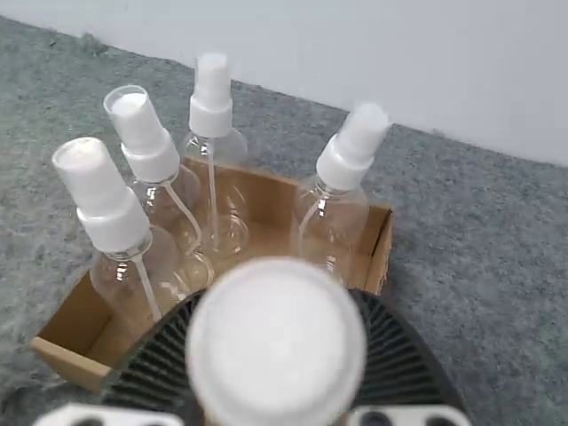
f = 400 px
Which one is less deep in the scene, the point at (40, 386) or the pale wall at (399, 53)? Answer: the point at (40, 386)
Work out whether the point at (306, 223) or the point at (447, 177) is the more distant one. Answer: the point at (447, 177)
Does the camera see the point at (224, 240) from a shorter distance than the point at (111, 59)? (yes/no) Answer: yes
